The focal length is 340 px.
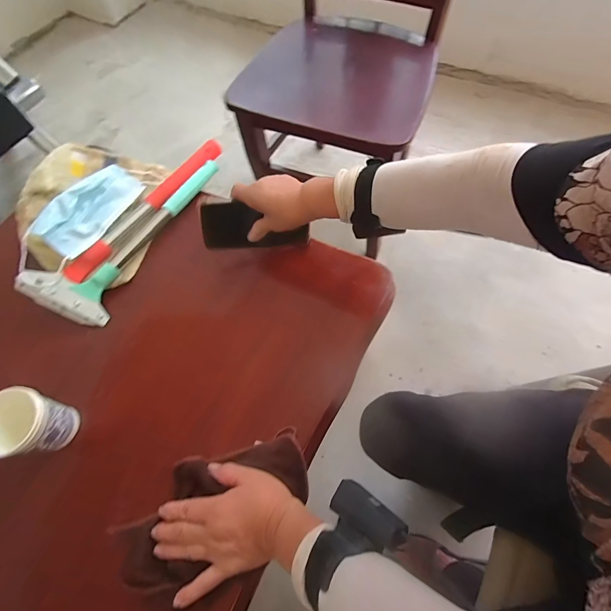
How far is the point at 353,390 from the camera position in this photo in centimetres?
93.6

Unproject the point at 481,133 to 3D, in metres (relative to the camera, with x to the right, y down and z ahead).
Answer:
(0.686, -0.674, 1.333)

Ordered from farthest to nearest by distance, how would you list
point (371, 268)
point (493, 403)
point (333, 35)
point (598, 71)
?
point (598, 71) > point (333, 35) > point (371, 268) > point (493, 403)

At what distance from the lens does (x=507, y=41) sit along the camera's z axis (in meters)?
1.236

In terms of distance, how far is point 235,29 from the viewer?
1553 millimetres

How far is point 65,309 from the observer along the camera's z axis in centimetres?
50.6

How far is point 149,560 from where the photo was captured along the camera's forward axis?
38.5 cm

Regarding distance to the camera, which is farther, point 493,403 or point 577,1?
point 577,1

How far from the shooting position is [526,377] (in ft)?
2.950

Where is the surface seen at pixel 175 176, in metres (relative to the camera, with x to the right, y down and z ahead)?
(-0.228, -0.226, 0.602)

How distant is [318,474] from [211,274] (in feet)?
1.865

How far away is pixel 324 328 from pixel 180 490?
281 millimetres

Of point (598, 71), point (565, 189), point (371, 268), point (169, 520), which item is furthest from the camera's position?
point (598, 71)

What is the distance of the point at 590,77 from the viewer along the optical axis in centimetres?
123.4

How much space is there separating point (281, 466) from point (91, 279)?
0.386 m

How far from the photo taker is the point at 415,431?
0.496 m

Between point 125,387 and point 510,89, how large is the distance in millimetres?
1666

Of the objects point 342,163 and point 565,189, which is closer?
point 565,189

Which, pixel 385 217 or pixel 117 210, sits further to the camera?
pixel 117 210

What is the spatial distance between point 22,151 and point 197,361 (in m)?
1.350

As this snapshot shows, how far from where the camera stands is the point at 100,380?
1.600 feet

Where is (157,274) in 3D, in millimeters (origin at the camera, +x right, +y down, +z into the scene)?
(-234, -50, 545)

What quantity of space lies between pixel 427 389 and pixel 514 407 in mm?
467
